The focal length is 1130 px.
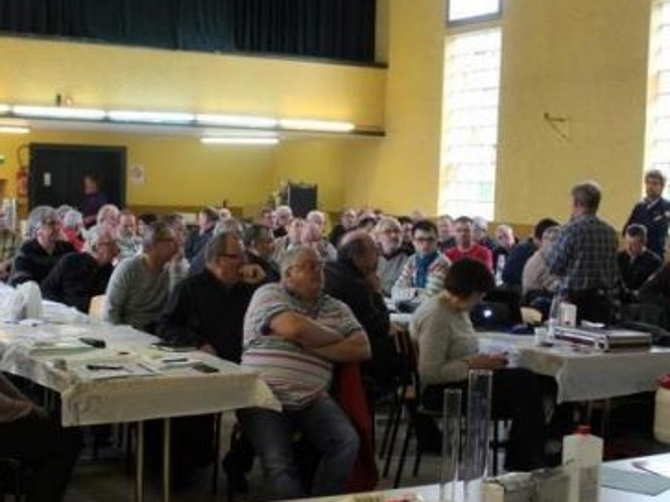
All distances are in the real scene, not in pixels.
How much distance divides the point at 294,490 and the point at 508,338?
76.8 inches

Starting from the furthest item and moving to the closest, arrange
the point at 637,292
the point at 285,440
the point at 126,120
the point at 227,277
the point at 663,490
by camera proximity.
the point at 126,120, the point at 637,292, the point at 227,277, the point at 285,440, the point at 663,490

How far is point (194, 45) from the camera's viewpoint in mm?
13877

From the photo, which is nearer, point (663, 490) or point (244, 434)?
point (663, 490)

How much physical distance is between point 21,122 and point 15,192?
284 cm

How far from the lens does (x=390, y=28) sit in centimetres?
1474

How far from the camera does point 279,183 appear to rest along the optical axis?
16.7 meters

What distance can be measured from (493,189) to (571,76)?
178 cm

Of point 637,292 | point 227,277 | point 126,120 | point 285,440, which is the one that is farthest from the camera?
point 126,120

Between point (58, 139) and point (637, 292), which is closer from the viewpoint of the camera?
point (637, 292)

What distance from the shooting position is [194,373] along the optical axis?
4.31 meters

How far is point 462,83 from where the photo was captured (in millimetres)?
13634

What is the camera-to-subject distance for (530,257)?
335 inches

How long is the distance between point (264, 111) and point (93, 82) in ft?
7.00

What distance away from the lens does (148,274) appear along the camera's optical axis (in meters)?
6.05

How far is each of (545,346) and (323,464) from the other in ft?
5.42

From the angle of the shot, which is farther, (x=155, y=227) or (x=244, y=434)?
(x=155, y=227)

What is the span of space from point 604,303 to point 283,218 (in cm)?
460

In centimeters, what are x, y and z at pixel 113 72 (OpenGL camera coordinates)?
(-250, 201, -1277)

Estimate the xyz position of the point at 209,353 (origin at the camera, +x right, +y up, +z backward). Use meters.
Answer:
(-0.57, -0.46, -5.06)

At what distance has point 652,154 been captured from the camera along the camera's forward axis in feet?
35.9

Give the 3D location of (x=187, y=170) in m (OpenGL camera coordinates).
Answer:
(-2.12, 1.15, -16.19)

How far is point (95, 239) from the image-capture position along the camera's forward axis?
7987 millimetres
